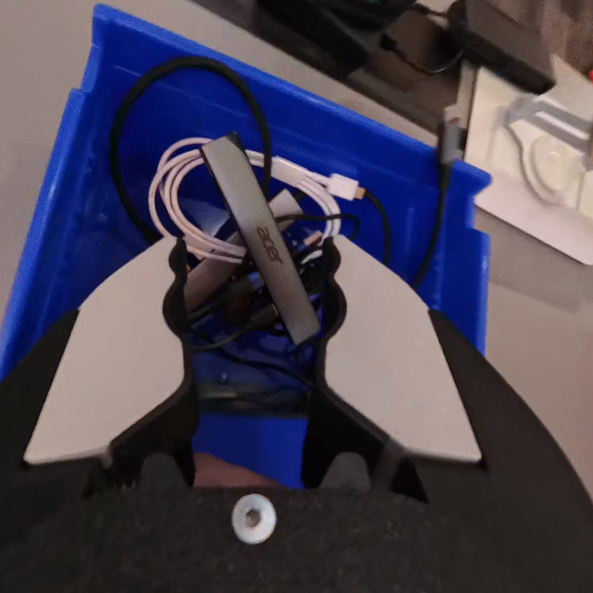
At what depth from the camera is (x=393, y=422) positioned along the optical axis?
69mm

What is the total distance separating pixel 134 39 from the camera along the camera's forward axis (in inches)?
4.98

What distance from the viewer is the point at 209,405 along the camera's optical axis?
0.186 metres

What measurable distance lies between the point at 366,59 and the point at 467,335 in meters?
0.224

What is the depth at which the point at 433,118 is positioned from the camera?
342 mm

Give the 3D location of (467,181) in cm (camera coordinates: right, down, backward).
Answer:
(9.5, -6.7, -21.2)

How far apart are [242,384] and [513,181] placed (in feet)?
1.128

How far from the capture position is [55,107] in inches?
7.62

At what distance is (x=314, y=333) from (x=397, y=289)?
0.121m

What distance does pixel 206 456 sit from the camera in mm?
204

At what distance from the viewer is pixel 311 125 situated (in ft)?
0.569

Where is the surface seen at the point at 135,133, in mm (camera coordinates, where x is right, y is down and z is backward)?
(-87, -87, -178)

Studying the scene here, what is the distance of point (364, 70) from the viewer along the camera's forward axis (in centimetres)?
30.5

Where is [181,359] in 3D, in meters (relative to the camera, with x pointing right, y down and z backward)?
(-0.025, 0.013, -0.077)

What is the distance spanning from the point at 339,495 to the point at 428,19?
433 millimetres

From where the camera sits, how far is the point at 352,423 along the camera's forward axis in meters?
0.070

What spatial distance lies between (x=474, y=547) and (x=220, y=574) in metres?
0.033

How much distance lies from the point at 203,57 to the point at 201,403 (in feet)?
0.518
